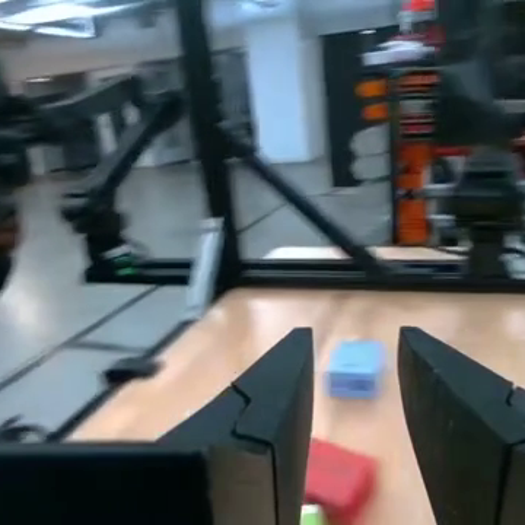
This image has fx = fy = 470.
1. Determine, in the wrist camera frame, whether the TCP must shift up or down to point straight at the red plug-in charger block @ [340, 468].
Down.
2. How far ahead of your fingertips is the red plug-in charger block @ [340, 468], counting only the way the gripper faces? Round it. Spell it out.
Six inches.
